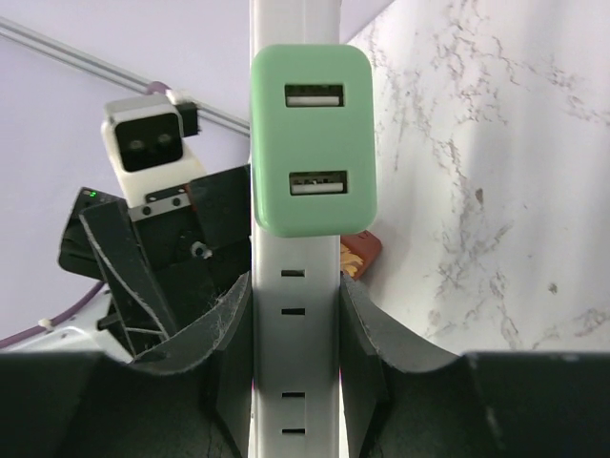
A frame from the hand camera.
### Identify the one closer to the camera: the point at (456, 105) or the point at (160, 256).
the point at (160, 256)

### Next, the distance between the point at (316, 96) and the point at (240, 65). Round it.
approximately 70 centimeters

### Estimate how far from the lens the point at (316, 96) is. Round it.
approximately 11 centimeters

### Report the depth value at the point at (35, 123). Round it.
approximately 78 centimeters

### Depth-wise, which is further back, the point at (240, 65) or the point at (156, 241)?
the point at (240, 65)

